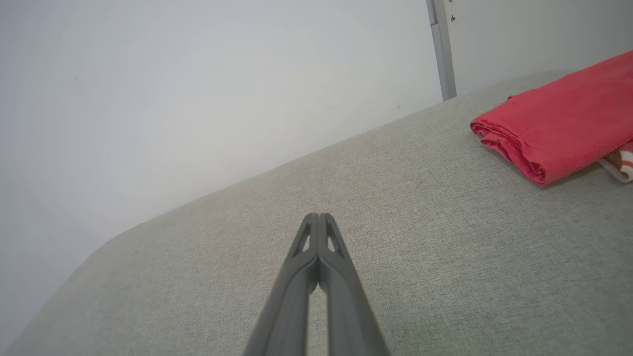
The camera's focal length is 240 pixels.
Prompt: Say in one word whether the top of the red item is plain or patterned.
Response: Plain

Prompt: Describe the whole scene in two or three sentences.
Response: A folded red cloth lies at the right edge of a gray, finely speckled surface, with a bit of white and reddish-brown material showing beneath it. A dark two-fingered gripper reaches in from the bottom, its tips together and holding nothing visible. Behind the surface are pale panels and a vertical metal strip.

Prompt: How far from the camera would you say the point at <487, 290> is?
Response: approximately 0.157 m

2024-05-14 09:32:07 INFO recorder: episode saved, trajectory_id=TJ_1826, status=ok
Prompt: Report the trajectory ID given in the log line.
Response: The trajectory ID is TJ_1826.

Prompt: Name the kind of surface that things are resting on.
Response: A flat gray surface

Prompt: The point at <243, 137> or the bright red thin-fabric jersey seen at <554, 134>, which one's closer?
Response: the bright red thin-fabric jersey seen at <554, 134>

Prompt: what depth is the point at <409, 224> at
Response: approximately 0.221 m

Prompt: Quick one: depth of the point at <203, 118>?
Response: approximately 0.582 m

